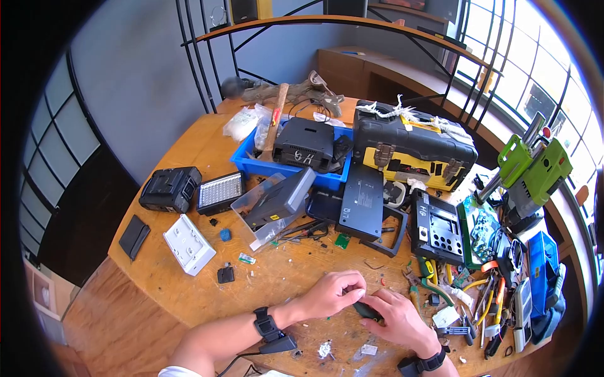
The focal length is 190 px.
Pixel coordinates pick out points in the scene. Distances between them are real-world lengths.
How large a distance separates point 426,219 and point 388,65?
1318 mm

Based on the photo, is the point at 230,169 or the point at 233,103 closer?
the point at 230,169

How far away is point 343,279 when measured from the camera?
323 millimetres

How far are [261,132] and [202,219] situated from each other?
29.5 centimetres

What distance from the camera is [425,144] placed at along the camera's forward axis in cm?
39.5

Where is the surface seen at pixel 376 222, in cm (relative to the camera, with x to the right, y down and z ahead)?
(13.0, 2.7, 39.1)

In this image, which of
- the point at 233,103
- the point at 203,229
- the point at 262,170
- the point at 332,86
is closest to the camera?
the point at 203,229

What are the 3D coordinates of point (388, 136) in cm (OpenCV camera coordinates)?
(17.2, -17.1, 40.6)

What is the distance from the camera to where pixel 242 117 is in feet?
2.099

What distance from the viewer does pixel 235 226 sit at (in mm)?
462

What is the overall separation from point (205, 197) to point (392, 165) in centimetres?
49.9

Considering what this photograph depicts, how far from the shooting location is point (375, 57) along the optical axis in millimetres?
1170

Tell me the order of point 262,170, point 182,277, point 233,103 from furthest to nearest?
point 233,103, point 262,170, point 182,277

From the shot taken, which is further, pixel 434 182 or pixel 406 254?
pixel 434 182

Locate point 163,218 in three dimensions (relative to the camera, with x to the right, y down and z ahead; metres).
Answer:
(-0.491, 0.028, 0.491)

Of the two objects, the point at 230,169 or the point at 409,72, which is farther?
the point at 409,72

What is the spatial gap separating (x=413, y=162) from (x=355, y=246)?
10.42 inches

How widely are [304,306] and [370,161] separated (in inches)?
14.58

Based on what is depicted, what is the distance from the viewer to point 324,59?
4.352ft

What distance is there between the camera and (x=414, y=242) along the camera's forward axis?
1.243 feet

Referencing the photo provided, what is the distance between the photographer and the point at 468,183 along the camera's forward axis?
53.8cm

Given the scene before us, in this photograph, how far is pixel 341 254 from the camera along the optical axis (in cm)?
42.4

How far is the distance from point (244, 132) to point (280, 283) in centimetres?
52.9
